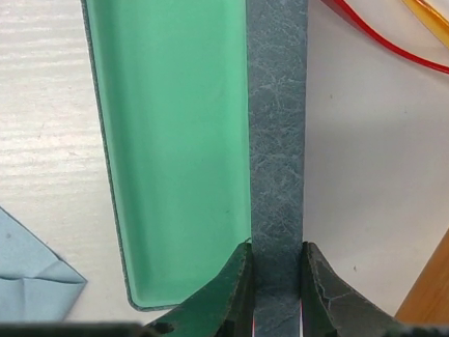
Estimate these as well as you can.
At what distance from the camera does the light blue cloth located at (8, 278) appear? Tell me briefly. Answer: 7.9 inches from the camera.
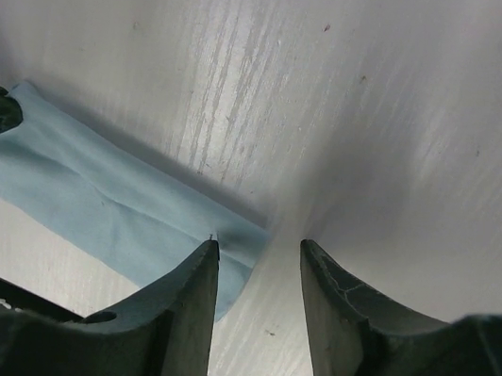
At what distance from the camera does the light blue cloth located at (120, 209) appear? Tell me briefly. Answer: 6.6 inches from the camera.
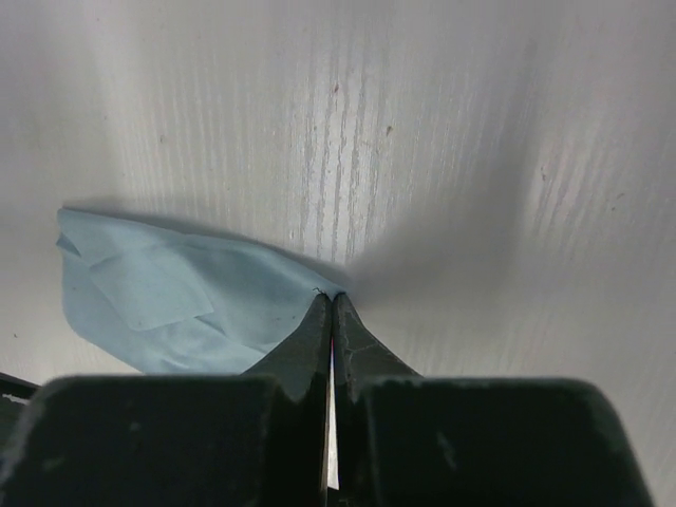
At what distance from the camera does the light blue cloth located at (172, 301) appear? Tell me briefly. Answer: 7.0 inches from the camera.
